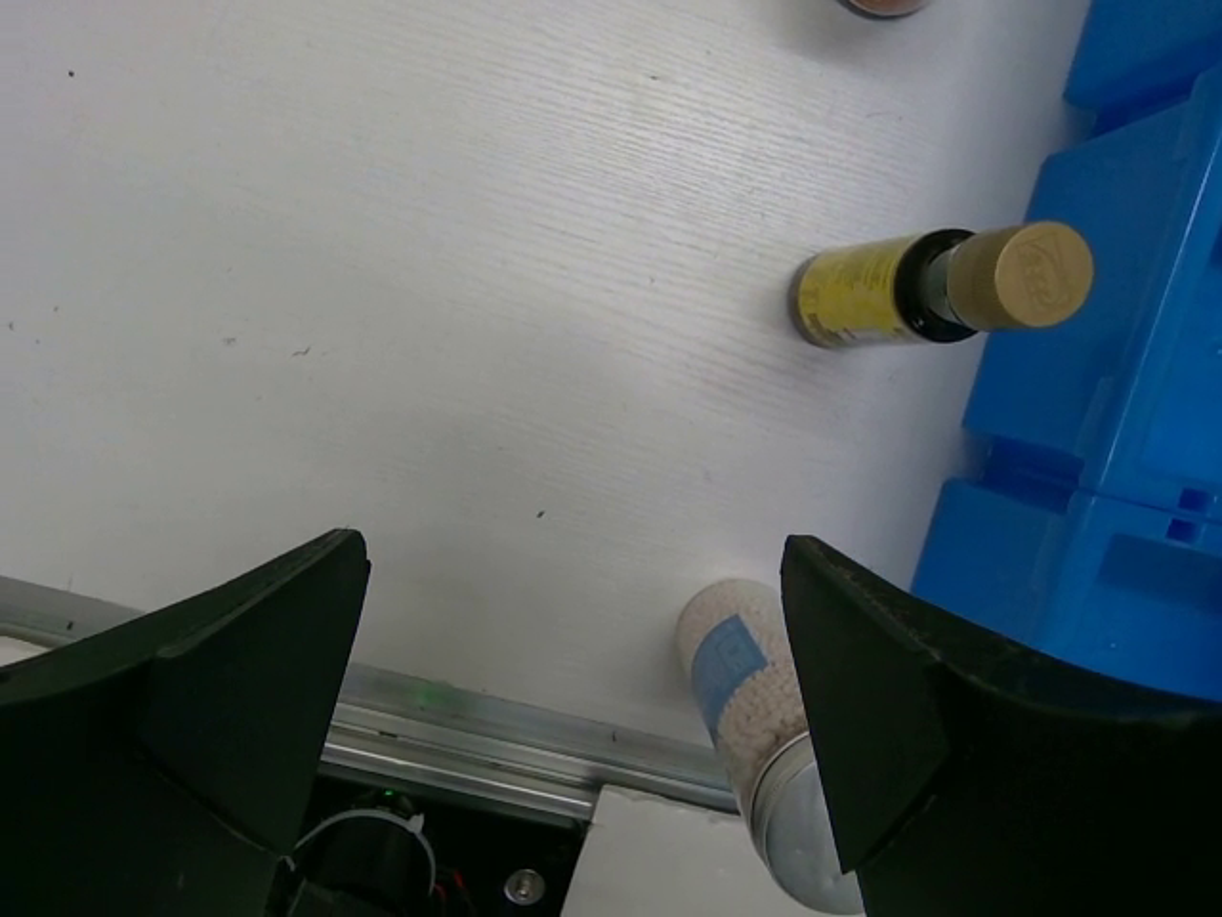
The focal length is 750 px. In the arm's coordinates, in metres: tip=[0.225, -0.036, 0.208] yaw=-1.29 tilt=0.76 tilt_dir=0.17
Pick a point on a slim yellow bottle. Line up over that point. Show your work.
Slim yellow bottle: at (948, 285)
Going straight down, the gripper lands at: (545, 443)
Error right in the image ≈ 0.114 m
Error up in the image ≈ 0.059 m
Image right, in the arm's axes = (cos(yaw), sin(yaw)) = (cos(-1.29), sin(-1.29)) = (0.277, -0.961)
Image up, in the arm's axes = (-sin(yaw), cos(yaw)) = (0.961, 0.277)
Move = error right * image right + error up * image up = 0.114 * (0.277, -0.961) + 0.059 * (0.961, 0.277) = (0.088, -0.093) m
Target = tip + move = (0.225, -0.036) + (0.088, -0.093) = (0.313, -0.129) m
Distance to move = sqrt(0.088^2 + (-0.093)^2) = 0.128 m
Lined up to begin with (within 0.02 m)? 0.128 >= 0.02, so no
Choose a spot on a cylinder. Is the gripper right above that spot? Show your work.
Cylinder: at (736, 658)
Going straight down, the gripper lands at: (545, 443)
Error right in the image ≈ 0.071 m
Error up in the image ≈ -0.077 m
Image right, in the arm's axes = (cos(yaw), sin(yaw)) = (cos(-1.29), sin(-1.29)) = (0.277, -0.961)
Image up, in the arm's axes = (-sin(yaw), cos(yaw)) = (0.961, 0.277)
Move = error right * image right + error up * image up = 0.071 * (0.277, -0.961) + (-0.077) * (0.961, 0.277) = (-0.054, -0.090) m
Target = tip + move = (0.225, -0.036) + (-0.054, -0.090) = (0.171, -0.126) m
Distance to move = sqrt((-0.054)^2 + (-0.090)^2) = 0.105 m
Lined up (within 0.02 m)? 0.105 >= 0.02, so no
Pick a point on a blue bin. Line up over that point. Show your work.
Blue bin: at (1135, 602)
Going straight down, the gripper lands at: (545, 443)
Error right in the image ≈ 0.296 m
Error up in the image ≈ -0.083 m
Image right, in the arm's axes = (cos(yaw), sin(yaw)) = (cos(-1.29), sin(-1.29)) = (0.277, -0.961)
Image up, in the arm's axes = (-sin(yaw), cos(yaw)) = (0.961, 0.277)
Move = error right * image right + error up * image up = 0.296 * (0.277, -0.961) + (-0.083) * (0.961, 0.277) = (0.002, -0.307) m
Target = tip + move = (0.225, -0.036) + (0.002, -0.307) = (0.227, -0.343) m
Distance to move = sqrt(0.002^2 + (-0.307)^2) = 0.307 m
Lined up to begin with (within 0.02 m)? 0.307 >= 0.02, so no
